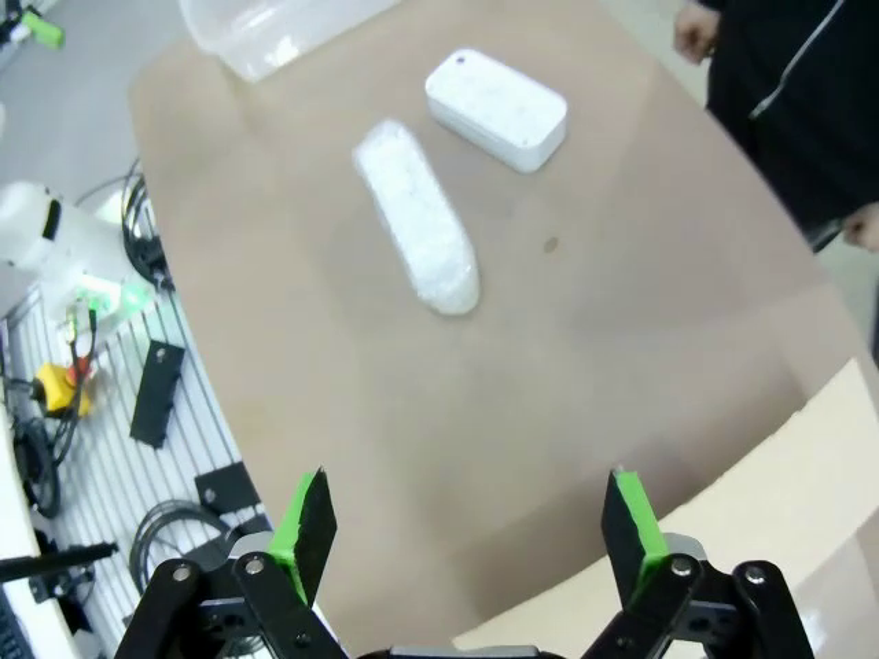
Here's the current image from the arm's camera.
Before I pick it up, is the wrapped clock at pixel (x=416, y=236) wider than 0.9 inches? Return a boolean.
true
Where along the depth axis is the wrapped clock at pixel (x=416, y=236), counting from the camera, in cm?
about 38 centimetres
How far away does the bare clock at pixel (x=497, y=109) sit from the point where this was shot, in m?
about 0.43 metres
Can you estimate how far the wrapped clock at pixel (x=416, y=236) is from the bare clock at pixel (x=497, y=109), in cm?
about 16 centimetres
